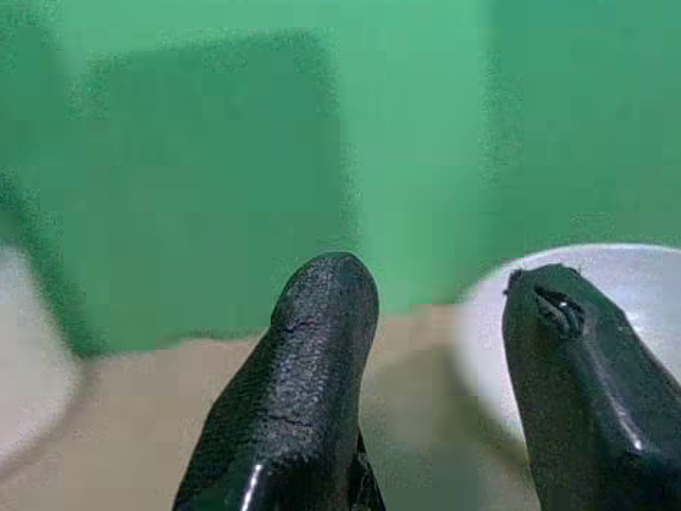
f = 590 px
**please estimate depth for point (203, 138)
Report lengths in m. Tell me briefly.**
It's 0.316 metres away.

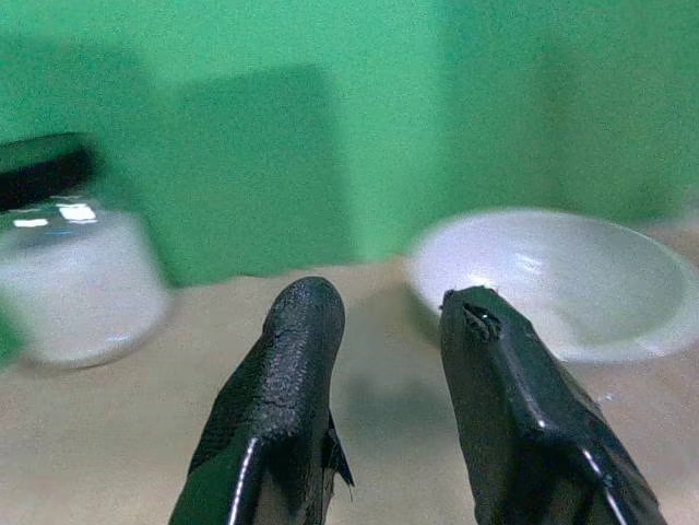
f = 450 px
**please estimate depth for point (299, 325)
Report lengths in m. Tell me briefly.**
It's 0.079 metres away.

